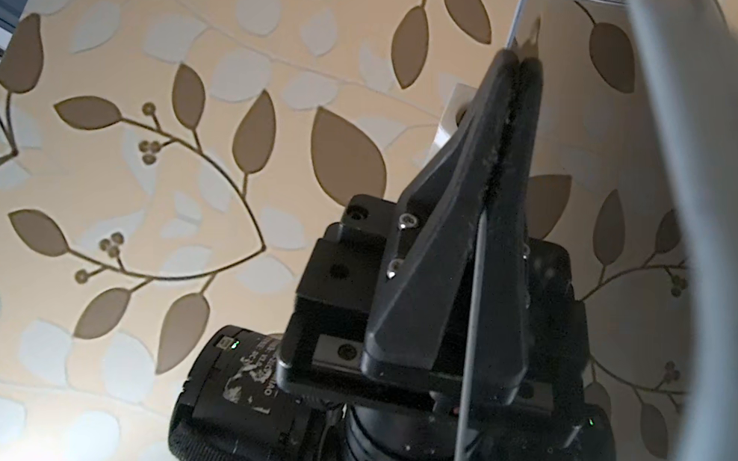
What's the camera's distance to the surface at (209,105) (centimetres)? Answer in a sentence.
The camera's distance to the surface at (209,105) comes out to 77cm.
Compute the depth of the surface at (120,184) in camera coordinates. I need it in centimetres. Answer in a sentence.
The estimated depth of the surface at (120,184) from the camera is 77cm.
Say the depth of the surface at (293,423). I need it in centimetres. Answer in a sentence.
The photo places the surface at (293,423) at a depth of 22cm.
how far away is the surface at (264,172) from the camera in this shot
I need it in centimetres. Answer in a sentence.
In this image, the depth of the surface at (264,172) is roughly 75cm.
Guess how far the surface at (55,69) is from the lens. I need it in centimetres. Answer in a sentence.
The camera's distance to the surface at (55,69) comes out to 79cm.
If I drew a straight line from the surface at (411,40) to the surface at (55,69), how long would it be (centimetres)? Answer in a sentence.
The real-world distance between the surface at (411,40) and the surface at (55,69) is approximately 48cm.
How much distance separates the camera from the surface at (411,40) (centimetres)? Answer in a sentence.
Seen from the camera, the surface at (411,40) lies at a depth of 74cm.
